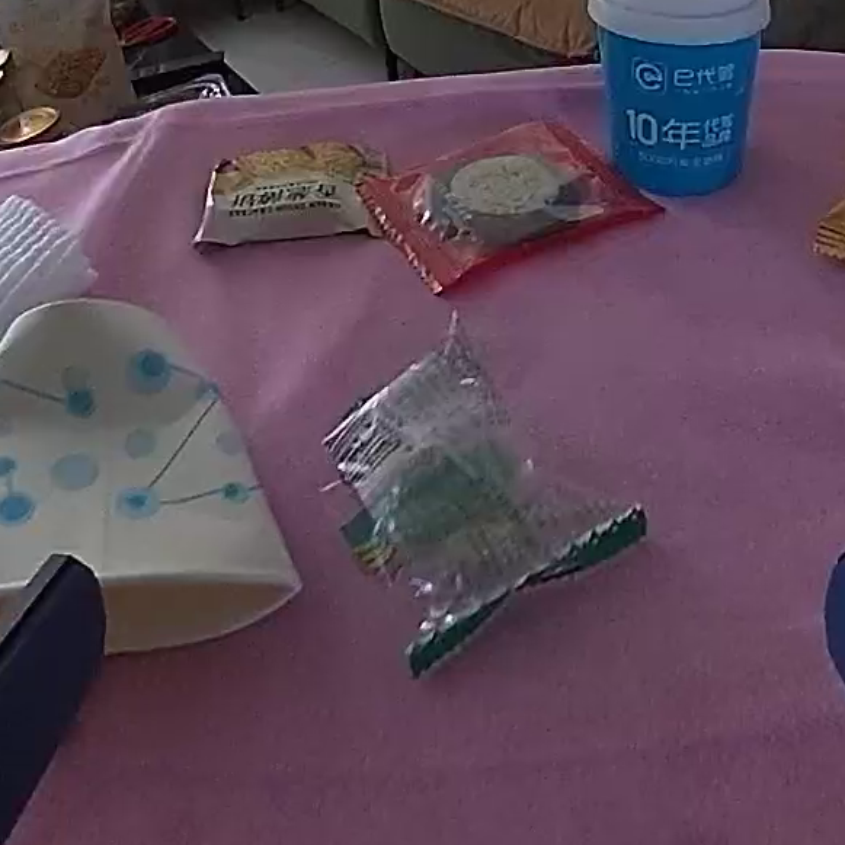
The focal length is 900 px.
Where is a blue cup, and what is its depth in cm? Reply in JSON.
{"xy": [677, 64], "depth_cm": 26.9}
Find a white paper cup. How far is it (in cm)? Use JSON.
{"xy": [106, 471], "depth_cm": 18.9}
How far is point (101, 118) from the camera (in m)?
1.086
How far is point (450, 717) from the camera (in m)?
0.168
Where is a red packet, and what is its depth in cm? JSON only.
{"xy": [506, 202], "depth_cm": 29.4}
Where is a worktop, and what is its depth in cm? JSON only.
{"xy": [746, 762], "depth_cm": 15.2}
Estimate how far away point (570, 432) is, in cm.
22.4
